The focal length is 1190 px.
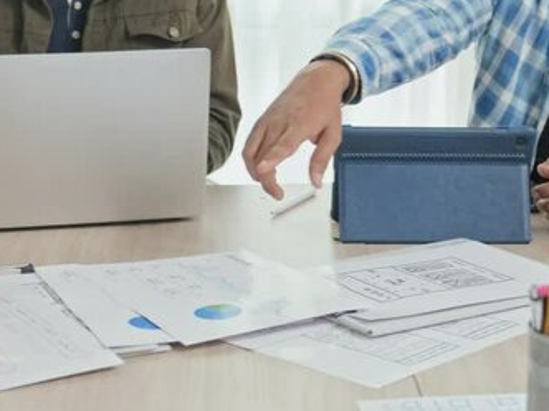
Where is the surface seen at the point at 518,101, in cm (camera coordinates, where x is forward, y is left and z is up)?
(218, -45, 19)

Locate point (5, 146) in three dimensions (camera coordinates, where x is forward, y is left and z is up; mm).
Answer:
(1615, 362, 81)

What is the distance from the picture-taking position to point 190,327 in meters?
1.25

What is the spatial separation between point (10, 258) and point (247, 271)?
1.06 feet

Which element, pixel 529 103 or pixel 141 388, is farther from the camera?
pixel 529 103

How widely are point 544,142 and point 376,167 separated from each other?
27.0 inches

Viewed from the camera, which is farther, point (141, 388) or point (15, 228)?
point (15, 228)

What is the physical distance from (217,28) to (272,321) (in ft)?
4.51

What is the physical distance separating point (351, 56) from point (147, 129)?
30 centimetres

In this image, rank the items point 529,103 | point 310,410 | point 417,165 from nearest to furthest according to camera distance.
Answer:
1. point 310,410
2. point 417,165
3. point 529,103

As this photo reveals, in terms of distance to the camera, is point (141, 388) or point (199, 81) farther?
point (199, 81)

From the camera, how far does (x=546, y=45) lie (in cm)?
215

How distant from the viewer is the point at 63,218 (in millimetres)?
1693

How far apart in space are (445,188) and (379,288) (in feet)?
0.94

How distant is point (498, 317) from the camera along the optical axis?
1301 millimetres

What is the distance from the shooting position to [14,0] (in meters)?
2.43

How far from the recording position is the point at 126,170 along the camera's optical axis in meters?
1.68

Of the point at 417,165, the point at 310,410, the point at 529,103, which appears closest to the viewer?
the point at 310,410

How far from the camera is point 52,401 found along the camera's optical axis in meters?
1.09

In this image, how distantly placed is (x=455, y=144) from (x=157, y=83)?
414mm

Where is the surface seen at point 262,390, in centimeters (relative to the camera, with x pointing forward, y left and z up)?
(111, 1, -17)

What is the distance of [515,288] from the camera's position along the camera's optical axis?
1386mm

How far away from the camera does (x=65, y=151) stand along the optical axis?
1.64m
